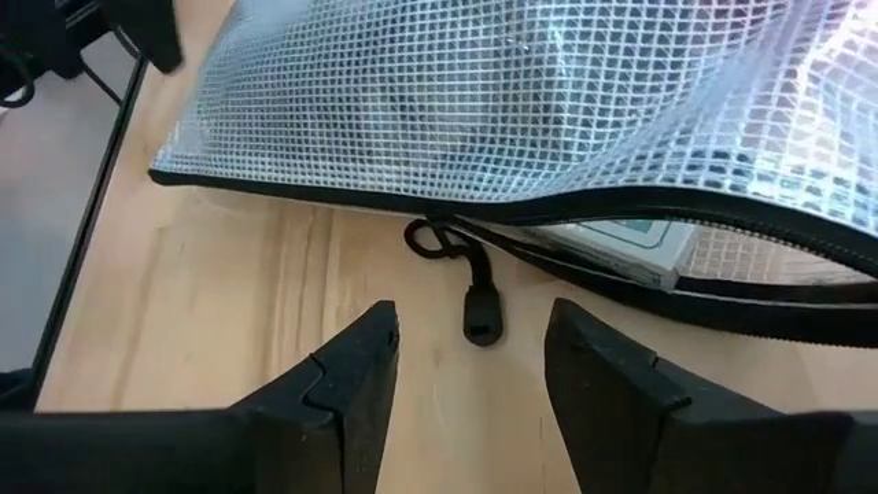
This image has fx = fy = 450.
left/right shift for the pouch located at [550, 111] ... 20 mm right
axial distance tip to the pouch located at [550, 111] ... 26 mm
Gripper-view vertical move to the pouch located at [550, 111] ... Up
